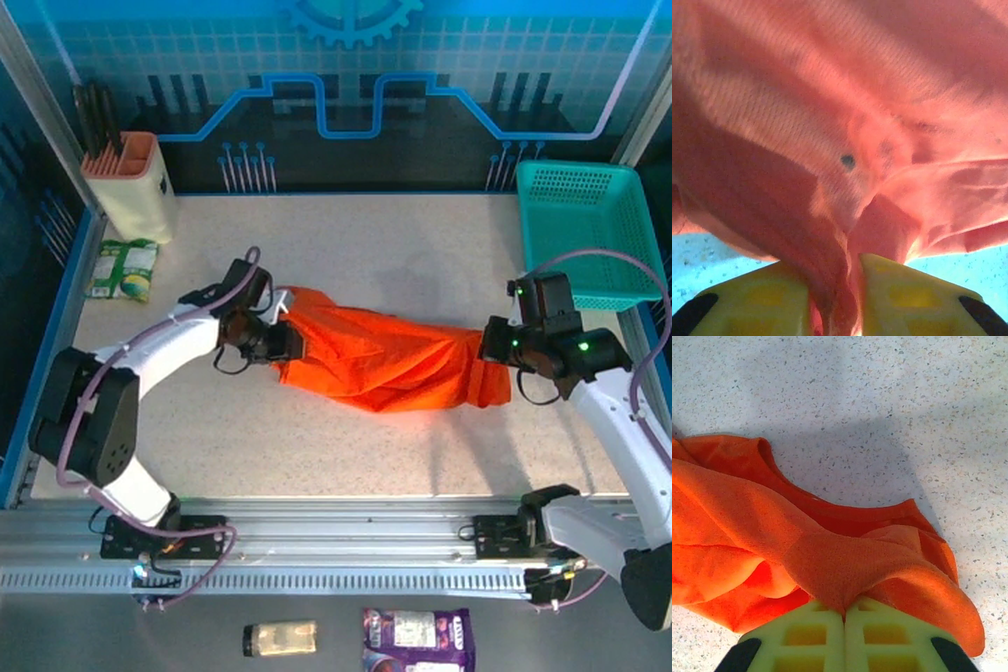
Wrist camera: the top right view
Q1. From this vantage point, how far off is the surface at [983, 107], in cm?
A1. 12.1cm

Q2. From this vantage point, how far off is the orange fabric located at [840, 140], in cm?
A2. 10.2cm

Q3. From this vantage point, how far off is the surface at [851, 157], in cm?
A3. 10.5cm

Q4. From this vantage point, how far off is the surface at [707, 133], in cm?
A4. 8.3cm

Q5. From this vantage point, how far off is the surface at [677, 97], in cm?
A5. 7.9cm

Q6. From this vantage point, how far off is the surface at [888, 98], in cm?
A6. 11.4cm

